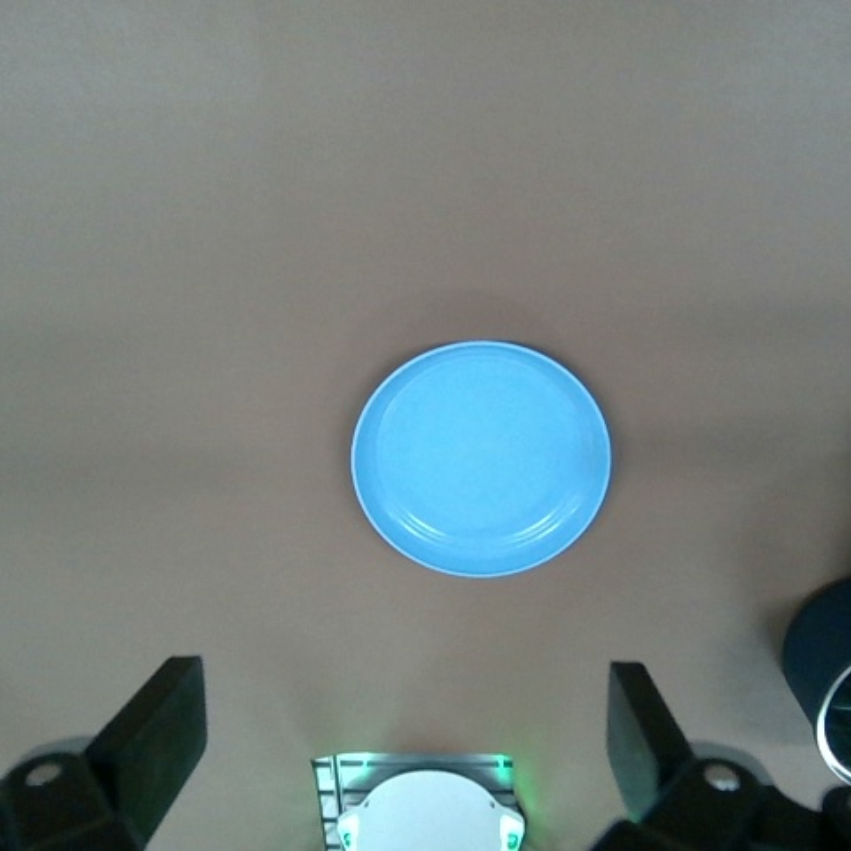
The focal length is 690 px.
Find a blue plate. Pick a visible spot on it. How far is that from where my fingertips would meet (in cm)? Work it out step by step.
Where the fingertips would meet: pixel (413, 678), depth ≈ 16.4 cm
Blue plate: pixel (483, 444), depth ≈ 53.6 cm
Ahead = object depth - fingertip depth = 53.6 - 16.4 = 37.2 cm
Right of the fingertips ≈ 3.0 cm
Down from the fingertips ≈ -4.7 cm
Distance = √(ahead² + right² + down²) = √(37.2² + 3.0² + (-4.7)²) = 37.6 cm
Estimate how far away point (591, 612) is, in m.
0.596
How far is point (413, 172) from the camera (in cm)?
47.1
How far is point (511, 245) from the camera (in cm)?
48.8
